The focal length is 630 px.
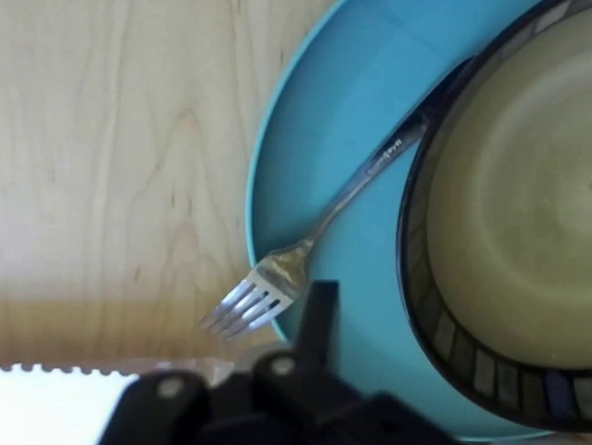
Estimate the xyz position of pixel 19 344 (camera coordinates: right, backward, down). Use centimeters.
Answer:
(-12.2, -30.1, 5.5)

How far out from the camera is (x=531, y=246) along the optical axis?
0.27 metres

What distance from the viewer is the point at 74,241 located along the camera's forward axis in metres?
0.28

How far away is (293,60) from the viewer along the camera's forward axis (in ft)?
0.76

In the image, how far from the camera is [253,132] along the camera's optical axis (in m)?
0.26

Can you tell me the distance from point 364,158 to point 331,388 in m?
0.17

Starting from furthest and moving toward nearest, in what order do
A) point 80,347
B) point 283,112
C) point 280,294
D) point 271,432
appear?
point 80,347 > point 280,294 > point 283,112 > point 271,432

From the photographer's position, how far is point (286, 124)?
0.820ft

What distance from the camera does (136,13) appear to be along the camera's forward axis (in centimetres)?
23.8

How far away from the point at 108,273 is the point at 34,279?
0.03 metres

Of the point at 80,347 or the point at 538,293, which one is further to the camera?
the point at 80,347

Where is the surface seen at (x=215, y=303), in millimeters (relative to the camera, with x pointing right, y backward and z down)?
(-36, -293, 37)

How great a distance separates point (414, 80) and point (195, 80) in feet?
0.28

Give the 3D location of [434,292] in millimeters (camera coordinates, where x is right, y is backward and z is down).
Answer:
(55, -245, 28)

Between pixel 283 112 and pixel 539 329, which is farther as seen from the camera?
pixel 539 329

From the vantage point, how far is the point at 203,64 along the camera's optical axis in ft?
0.81

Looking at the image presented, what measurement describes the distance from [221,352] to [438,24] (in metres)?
0.18

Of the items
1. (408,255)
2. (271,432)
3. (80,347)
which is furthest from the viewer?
(80,347)

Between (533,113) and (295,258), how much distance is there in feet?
0.38

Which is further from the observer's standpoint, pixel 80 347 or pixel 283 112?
pixel 80 347

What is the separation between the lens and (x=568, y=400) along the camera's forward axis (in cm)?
26.2

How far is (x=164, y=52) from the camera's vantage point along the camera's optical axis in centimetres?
24.4

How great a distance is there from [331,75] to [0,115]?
0.408 feet
